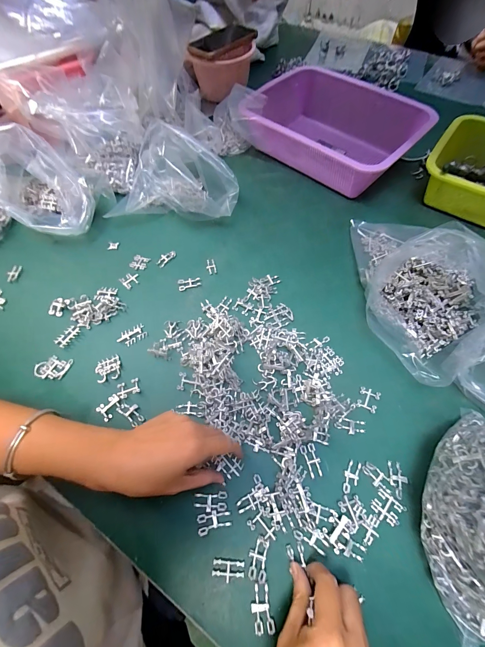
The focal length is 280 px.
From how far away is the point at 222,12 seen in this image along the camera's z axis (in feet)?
2.001

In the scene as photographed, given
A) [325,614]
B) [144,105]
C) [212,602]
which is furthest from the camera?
[144,105]

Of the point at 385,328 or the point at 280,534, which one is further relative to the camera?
the point at 385,328

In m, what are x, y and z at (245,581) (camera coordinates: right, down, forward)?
(0.003, 0.237, 0.258)

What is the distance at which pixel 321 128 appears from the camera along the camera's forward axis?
1.840 ft

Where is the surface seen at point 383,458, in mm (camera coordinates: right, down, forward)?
(154, 147, 306)

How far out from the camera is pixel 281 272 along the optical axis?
16.82 inches

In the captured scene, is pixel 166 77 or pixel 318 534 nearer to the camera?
pixel 318 534

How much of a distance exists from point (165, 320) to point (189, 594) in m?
0.297

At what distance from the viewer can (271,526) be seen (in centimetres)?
27.6

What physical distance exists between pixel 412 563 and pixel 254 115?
2.094 feet

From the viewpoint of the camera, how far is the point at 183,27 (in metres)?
0.627

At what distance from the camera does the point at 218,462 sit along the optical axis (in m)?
0.303

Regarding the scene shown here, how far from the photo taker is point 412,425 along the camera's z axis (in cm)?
32.2

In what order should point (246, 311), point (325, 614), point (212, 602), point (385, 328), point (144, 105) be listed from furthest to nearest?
1. point (144, 105)
2. point (246, 311)
3. point (385, 328)
4. point (212, 602)
5. point (325, 614)

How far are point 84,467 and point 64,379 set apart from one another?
0.156m

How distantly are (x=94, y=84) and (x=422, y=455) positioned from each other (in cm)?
78.5

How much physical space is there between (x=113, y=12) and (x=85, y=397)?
80.8 cm

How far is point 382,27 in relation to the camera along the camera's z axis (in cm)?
108.8

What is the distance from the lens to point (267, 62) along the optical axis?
2.456 feet

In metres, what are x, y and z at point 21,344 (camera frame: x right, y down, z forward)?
(-0.304, 0.028, 0.384)

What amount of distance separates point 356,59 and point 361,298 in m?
0.712
